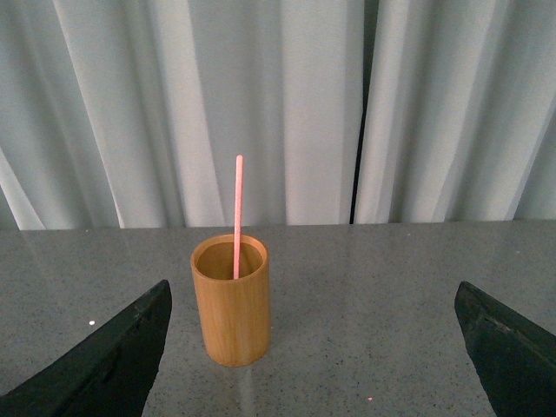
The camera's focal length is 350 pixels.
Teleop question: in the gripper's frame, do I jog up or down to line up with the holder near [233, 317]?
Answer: Move the gripper down.
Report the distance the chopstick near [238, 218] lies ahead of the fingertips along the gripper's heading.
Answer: Around 10.3 in to go.
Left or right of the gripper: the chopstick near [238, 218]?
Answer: Easy: left.
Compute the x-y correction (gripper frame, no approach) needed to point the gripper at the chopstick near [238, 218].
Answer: Go 2.1 in left and 5.2 in down.
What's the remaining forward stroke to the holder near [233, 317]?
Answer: The holder near [233, 317] is 6.9 in ahead.
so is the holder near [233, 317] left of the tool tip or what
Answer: yes
